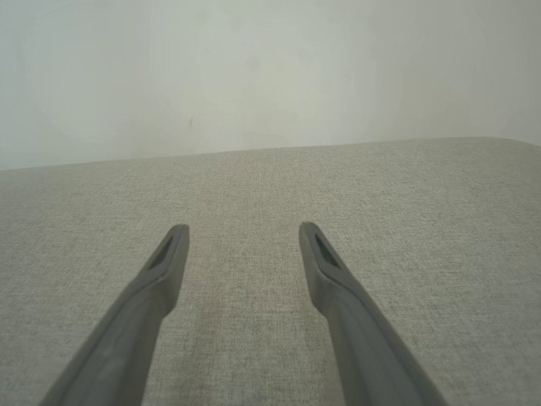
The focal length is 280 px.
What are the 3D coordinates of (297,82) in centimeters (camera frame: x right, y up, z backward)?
(4.5, 19.7, -46.7)

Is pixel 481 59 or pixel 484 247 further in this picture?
pixel 481 59

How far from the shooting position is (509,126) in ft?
1.629

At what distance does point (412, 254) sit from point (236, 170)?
17.9cm

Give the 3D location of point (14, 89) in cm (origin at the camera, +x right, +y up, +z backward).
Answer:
(-45.8, 20.6, -46.6)

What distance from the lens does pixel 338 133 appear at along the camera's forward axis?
1.658 ft

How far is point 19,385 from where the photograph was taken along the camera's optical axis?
105mm

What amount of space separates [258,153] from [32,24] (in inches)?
17.49

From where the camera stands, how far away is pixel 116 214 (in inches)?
8.41

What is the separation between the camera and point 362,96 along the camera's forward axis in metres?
0.476

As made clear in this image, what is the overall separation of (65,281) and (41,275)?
2.1cm

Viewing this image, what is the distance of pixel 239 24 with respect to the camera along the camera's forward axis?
1.408ft

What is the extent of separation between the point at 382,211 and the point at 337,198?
35 mm

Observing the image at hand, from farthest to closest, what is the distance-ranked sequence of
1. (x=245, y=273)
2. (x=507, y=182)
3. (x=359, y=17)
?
1. (x=359, y=17)
2. (x=507, y=182)
3. (x=245, y=273)

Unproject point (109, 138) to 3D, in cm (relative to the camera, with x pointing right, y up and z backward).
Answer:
(-30.3, 12.3, -51.0)

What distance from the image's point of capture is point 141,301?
71 mm

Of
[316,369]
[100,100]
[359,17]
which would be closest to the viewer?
[316,369]

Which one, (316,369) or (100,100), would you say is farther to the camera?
(100,100)

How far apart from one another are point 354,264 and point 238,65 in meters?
0.404

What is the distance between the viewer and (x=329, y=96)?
47.7cm

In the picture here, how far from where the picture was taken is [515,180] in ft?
0.807

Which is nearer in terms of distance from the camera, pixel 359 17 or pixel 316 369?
pixel 316 369

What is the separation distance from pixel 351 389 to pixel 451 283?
0.116m
